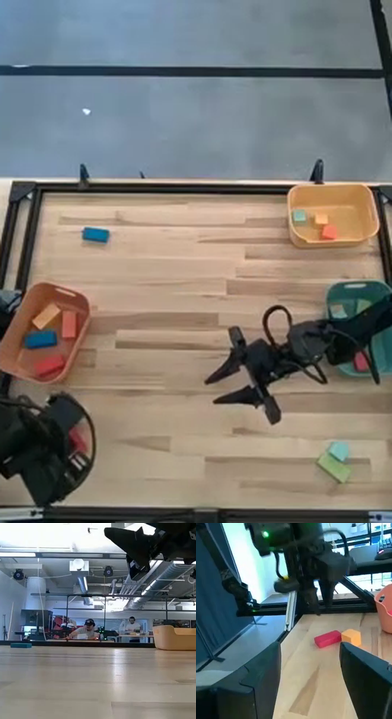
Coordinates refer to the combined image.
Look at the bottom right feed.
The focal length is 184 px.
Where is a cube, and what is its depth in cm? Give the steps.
Position in the image: (351, 636)
Endpoints: (341, 637), (361, 637)
Apparent size = 361 − 341 = 20 px
Real size ≈ 4.0 cm
Depth = focal length × real size / apparent size = 184 × 4.0 / 20 = 36.8 cm
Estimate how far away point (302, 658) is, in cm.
39.2
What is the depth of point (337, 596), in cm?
65.4
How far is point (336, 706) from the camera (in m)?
0.27
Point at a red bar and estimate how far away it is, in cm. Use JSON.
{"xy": [327, 639], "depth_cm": 41.4}
